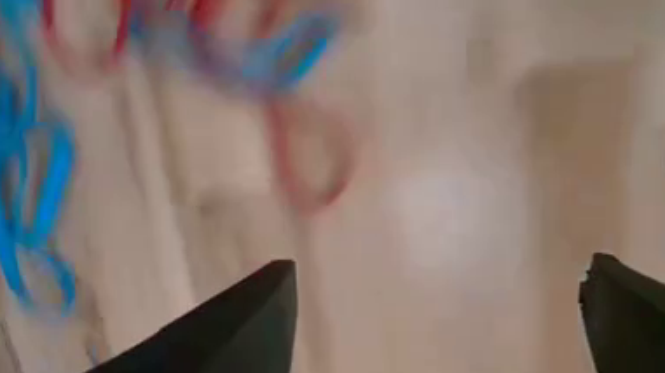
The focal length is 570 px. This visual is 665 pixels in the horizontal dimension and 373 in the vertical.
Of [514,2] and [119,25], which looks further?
[119,25]

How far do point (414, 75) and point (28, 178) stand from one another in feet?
0.526

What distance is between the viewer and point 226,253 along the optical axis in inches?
8.82

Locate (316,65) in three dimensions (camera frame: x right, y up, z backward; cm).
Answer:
(-0.5, 4.2, -19.7)

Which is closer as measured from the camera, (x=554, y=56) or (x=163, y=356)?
(x=163, y=356)

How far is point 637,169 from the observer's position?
175 mm

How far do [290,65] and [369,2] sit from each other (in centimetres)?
3.5

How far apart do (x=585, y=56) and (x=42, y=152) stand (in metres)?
0.205

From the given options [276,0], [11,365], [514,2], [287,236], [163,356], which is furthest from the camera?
[11,365]

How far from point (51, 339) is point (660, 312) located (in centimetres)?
25.1

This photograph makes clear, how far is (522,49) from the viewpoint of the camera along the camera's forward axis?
0.177m

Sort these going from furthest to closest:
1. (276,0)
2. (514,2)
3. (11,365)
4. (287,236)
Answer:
(11,365) → (287,236) → (276,0) → (514,2)

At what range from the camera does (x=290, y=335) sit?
0.335ft

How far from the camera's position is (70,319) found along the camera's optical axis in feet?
0.828

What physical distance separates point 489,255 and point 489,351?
0.038 metres

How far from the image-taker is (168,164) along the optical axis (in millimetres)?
222

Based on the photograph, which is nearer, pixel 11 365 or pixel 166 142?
pixel 166 142

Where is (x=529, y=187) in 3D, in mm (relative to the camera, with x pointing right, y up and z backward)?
(67, 0, -186)

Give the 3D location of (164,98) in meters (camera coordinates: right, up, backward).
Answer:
(-0.061, 0.032, -0.215)

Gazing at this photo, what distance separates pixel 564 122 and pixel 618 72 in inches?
0.89

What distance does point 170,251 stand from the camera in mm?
231

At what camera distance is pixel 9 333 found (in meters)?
0.263

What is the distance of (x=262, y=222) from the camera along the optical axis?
217mm
